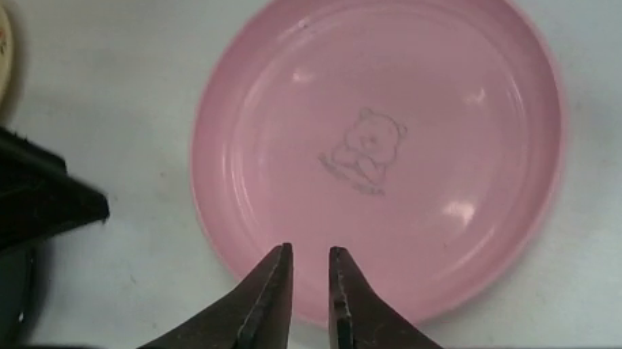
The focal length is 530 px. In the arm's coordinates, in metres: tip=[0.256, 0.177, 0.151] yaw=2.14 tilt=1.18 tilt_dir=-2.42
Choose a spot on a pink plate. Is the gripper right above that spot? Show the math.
Pink plate: pixel (379, 126)
Spot straight below the gripper: (408, 297)
Error right in the image ≈ -0.012 m
Error up in the image ≈ 0.093 m
Image right, in the arm's axes = (cos(yaw), sin(yaw)) = (cos(2.14), sin(2.14)) = (-0.539, 0.842)
Image up, in the arm's axes = (-sin(yaw), cos(yaw)) = (-0.842, -0.539)
Move = error right * image right + error up * image up = -0.012 * (-0.539, 0.842) + 0.093 * (-0.842, -0.539) = (-0.072, -0.060) m
Goal = tip + move = (0.256, 0.177) + (-0.072, -0.060) = (0.184, 0.117) m
Distance to move = sqrt((-0.072)^2 + (-0.060)^2) = 0.094 m
Lined up (within 0.02 m)? 0.094 >= 0.02, so no
